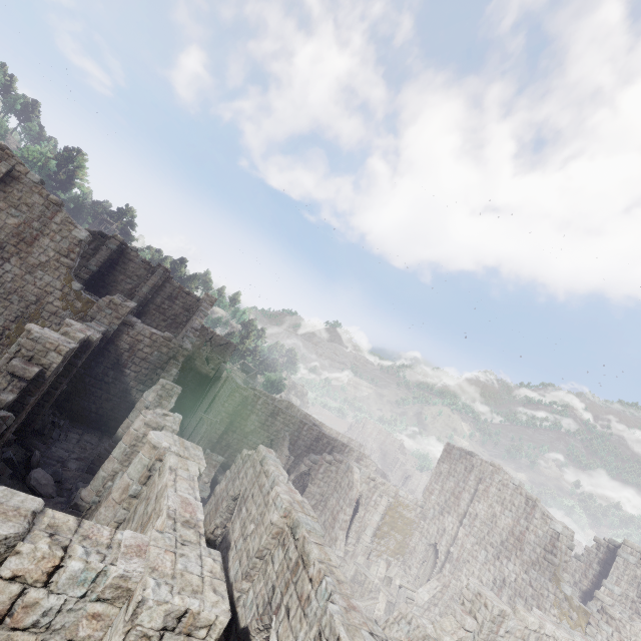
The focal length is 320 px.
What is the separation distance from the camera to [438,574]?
24.4 metres

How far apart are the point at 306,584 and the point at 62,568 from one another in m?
5.73

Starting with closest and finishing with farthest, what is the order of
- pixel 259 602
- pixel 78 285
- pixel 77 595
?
1. pixel 77 595
2. pixel 259 602
3. pixel 78 285

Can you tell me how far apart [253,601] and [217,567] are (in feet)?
18.1

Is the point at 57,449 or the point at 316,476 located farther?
the point at 316,476

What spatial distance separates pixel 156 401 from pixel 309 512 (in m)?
11.6

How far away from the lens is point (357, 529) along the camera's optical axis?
26.7 metres

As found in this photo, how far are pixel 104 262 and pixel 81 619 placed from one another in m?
30.3

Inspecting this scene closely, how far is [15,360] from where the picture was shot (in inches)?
424

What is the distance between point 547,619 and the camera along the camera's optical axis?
15.0 m

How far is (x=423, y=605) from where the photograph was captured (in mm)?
22984

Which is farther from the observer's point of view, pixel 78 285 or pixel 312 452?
pixel 312 452

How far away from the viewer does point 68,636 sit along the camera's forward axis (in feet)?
12.9

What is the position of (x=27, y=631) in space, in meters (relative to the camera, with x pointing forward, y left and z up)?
(3.76, 3.43, -3.64)

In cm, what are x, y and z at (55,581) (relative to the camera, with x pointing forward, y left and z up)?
(385, 318, -313)

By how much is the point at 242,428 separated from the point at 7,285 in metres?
18.3

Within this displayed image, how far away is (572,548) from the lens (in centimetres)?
2105

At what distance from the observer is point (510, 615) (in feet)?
42.5

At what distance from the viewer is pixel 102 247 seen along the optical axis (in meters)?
27.5

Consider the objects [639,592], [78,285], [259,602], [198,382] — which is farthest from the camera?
[198,382]

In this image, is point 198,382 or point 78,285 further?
point 198,382

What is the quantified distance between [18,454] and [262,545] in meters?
12.4

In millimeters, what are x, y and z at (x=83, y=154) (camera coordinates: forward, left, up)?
(53094, 39240, 27459)
